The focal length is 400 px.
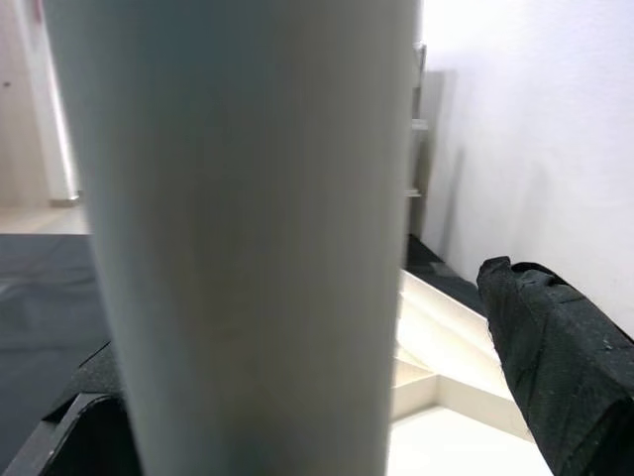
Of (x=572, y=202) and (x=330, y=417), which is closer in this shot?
(x=330, y=417)

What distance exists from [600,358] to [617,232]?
0.46 metres

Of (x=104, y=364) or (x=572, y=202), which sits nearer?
(x=104, y=364)

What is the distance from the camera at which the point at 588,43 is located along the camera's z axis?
46.9cm

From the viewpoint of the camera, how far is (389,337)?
6.2cm

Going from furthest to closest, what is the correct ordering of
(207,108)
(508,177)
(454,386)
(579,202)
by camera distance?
1. (508,177)
2. (579,202)
3. (454,386)
4. (207,108)

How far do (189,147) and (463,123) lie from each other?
0.77m

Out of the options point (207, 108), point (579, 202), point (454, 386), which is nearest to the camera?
point (207, 108)

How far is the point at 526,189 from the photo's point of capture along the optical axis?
563 millimetres

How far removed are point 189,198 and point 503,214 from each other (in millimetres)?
641

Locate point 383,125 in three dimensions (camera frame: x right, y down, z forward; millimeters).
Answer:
(8, -13, 48)

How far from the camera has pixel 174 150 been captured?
4.3cm

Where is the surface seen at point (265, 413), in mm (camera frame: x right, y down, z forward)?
(-7, 25, 55)

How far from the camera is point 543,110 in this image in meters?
0.54

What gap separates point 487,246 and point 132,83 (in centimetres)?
67.5

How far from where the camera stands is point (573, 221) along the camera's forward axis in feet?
1.58

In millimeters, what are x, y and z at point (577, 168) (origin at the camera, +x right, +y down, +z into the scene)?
(314, -76, 479)

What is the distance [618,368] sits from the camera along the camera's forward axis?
0.197ft

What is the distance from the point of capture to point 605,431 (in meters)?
0.06

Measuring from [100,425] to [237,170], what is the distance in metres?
0.04

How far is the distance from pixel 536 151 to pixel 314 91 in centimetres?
59.5

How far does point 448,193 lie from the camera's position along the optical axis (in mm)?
775

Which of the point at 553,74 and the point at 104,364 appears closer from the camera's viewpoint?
the point at 104,364
